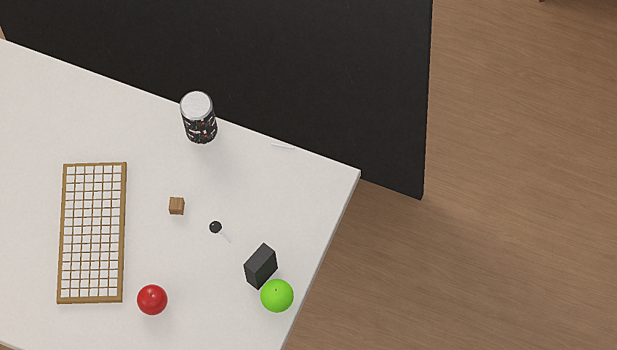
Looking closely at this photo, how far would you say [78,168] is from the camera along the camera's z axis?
345.2 cm

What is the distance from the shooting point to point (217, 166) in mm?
3460

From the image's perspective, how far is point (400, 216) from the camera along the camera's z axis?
4.391 metres

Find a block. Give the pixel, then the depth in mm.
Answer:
[176,205], 3398 mm

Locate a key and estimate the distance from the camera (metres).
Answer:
[217,229], 3.399 metres

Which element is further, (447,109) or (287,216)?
(447,109)

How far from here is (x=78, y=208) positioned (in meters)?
3.417

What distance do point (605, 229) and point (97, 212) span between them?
59.84 inches

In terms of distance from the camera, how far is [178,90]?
4415mm

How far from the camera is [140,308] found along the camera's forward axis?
3302mm

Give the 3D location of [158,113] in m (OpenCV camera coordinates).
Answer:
(-0.311, -0.128, 3.515)

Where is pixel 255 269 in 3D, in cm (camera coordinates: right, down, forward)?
(-10.2, 18.2, 326.4)

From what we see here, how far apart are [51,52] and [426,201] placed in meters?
1.082

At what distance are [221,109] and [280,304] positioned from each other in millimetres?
1219

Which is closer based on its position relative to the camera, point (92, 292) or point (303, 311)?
point (92, 292)

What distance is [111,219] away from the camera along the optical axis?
11.166 feet

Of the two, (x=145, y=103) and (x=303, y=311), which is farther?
(x=303, y=311)

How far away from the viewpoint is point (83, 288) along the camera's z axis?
3348 millimetres

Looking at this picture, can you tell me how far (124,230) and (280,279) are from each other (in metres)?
0.345
